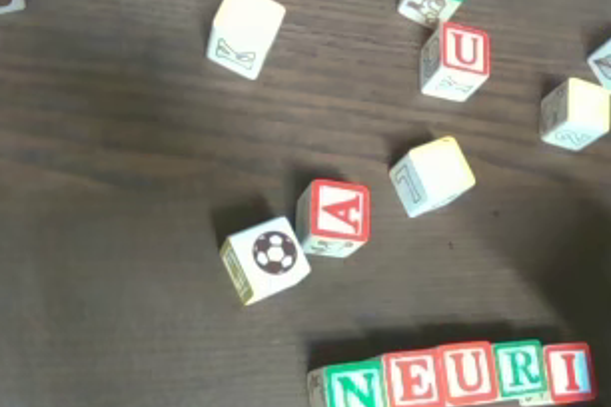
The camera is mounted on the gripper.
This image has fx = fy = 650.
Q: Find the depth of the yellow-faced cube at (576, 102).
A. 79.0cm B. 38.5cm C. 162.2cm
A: B
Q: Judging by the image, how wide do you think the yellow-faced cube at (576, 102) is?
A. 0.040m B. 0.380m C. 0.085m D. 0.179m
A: A
